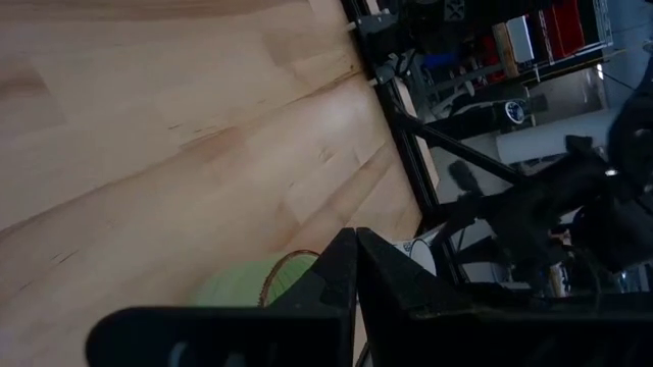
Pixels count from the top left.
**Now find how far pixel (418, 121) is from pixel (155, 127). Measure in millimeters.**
Approximately 503 mm.

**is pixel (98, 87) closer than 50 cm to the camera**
Yes

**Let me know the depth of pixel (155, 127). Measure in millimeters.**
Roughly 275 mm.

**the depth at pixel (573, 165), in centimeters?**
About 37 cm from the camera.

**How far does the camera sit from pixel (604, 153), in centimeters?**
Depth: 36 cm.

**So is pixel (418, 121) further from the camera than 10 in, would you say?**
Yes

